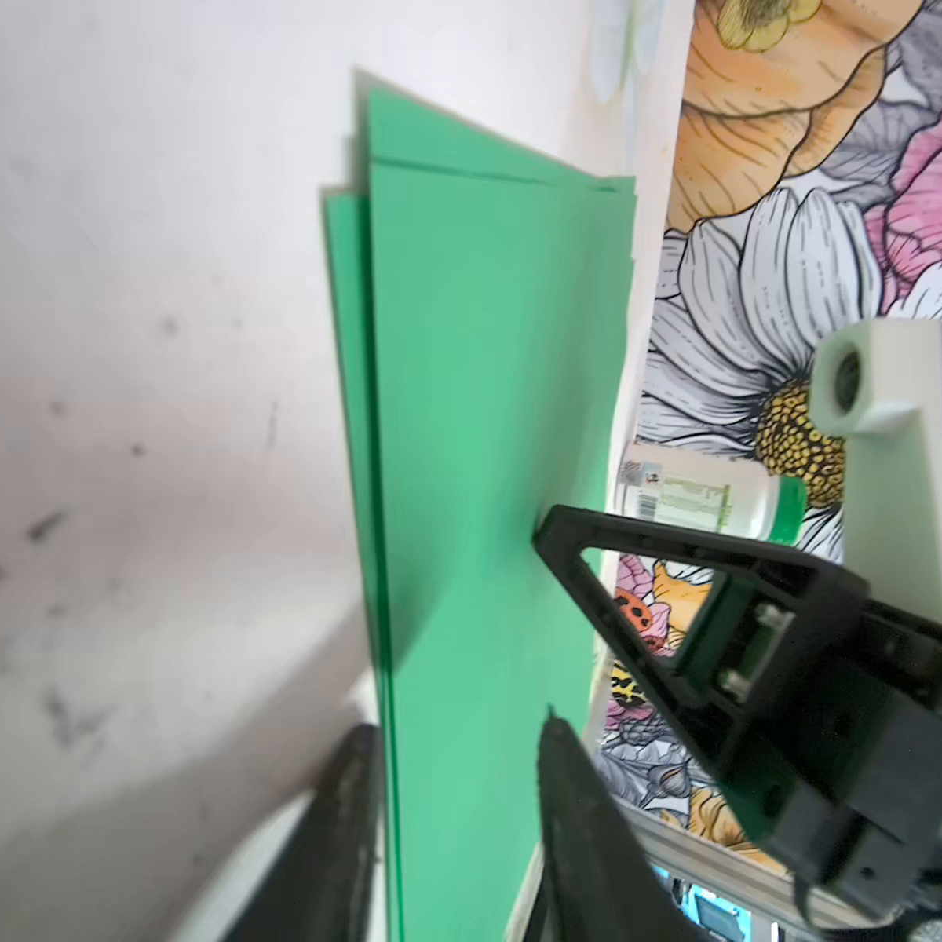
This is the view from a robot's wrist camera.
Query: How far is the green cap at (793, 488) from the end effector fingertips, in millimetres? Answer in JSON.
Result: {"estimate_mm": 297}
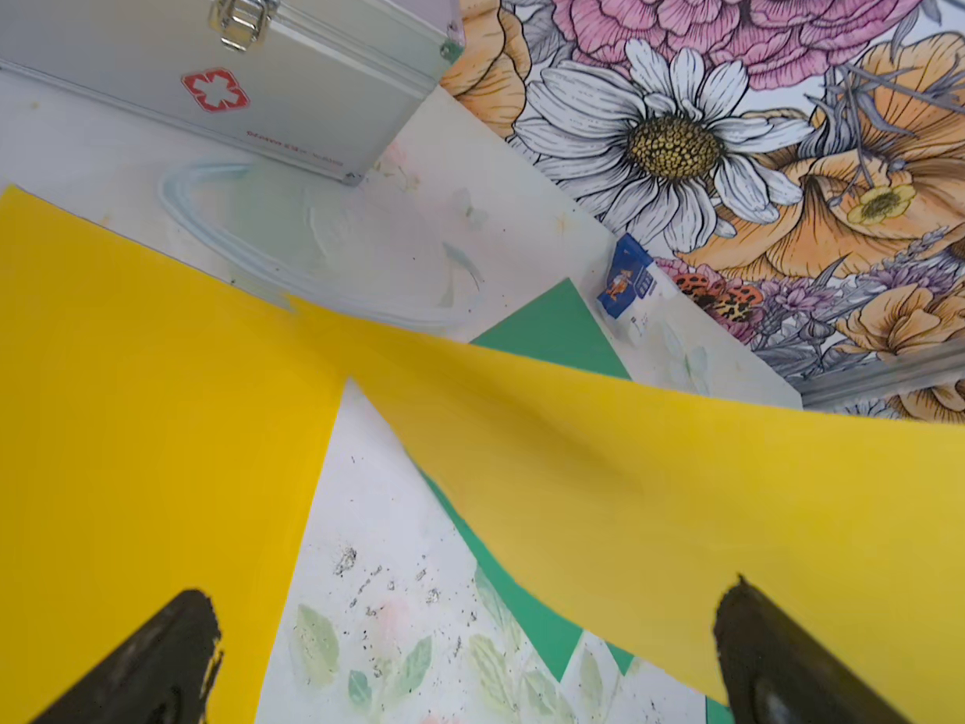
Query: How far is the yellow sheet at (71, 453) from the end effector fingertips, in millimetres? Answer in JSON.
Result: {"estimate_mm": 269}
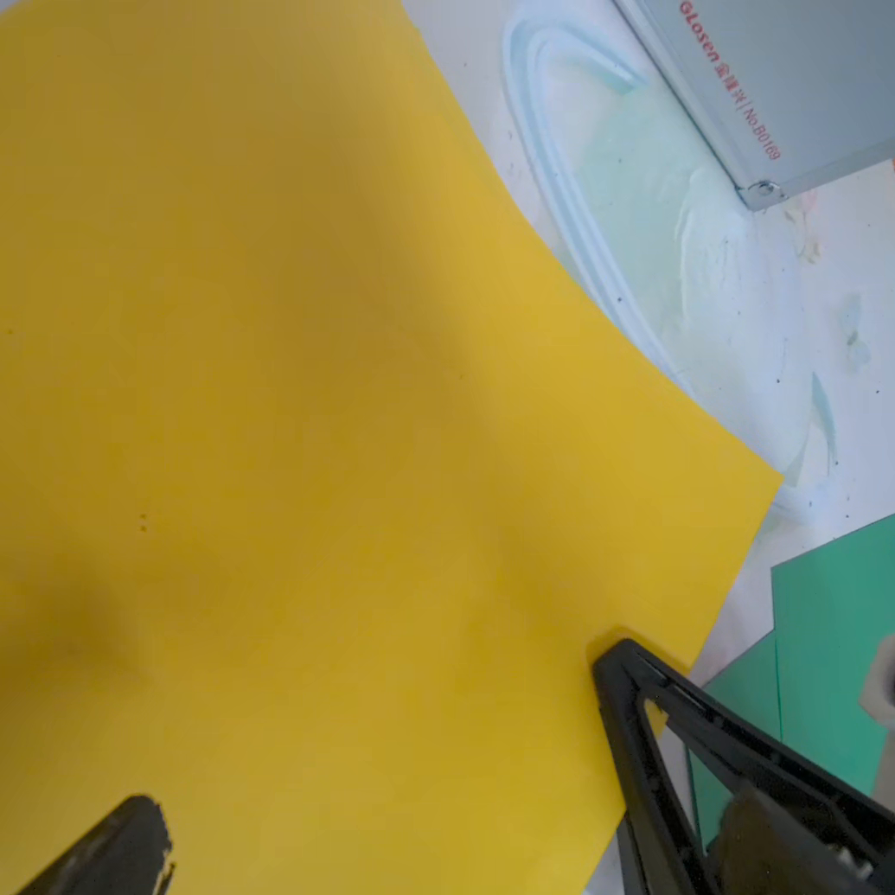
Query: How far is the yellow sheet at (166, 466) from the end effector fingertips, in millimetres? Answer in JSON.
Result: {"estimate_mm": 88}
